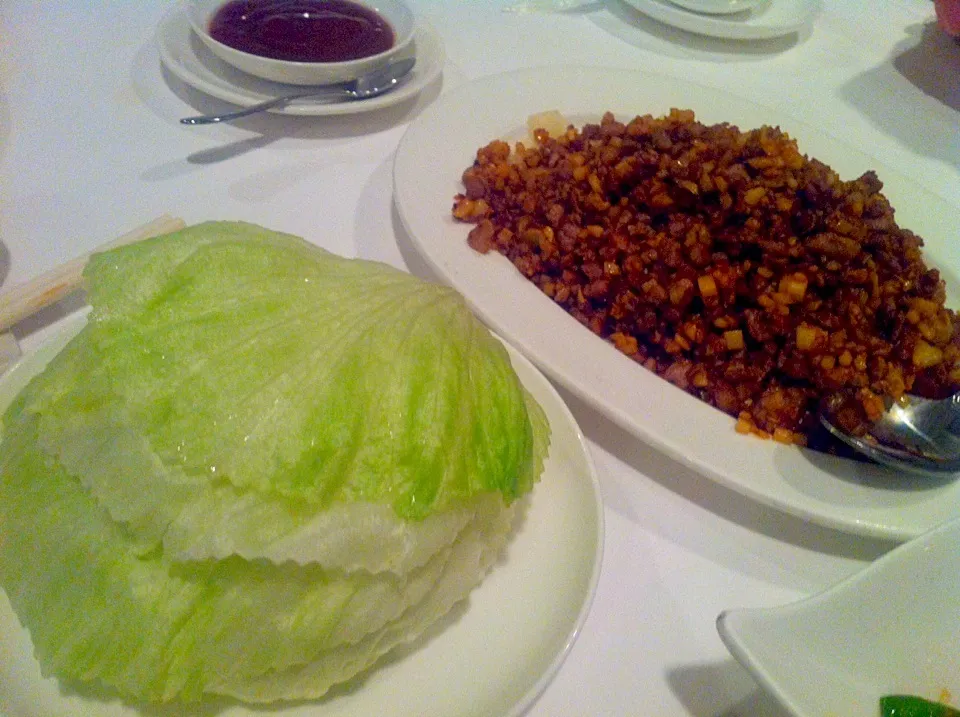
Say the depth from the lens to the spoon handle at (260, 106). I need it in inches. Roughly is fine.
18 in
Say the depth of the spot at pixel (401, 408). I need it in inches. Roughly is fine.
11 in
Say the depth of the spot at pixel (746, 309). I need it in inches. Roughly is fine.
16 in
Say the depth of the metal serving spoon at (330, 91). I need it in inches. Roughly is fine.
19 in
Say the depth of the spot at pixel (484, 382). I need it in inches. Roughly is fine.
11 in
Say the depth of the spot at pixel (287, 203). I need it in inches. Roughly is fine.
17 in
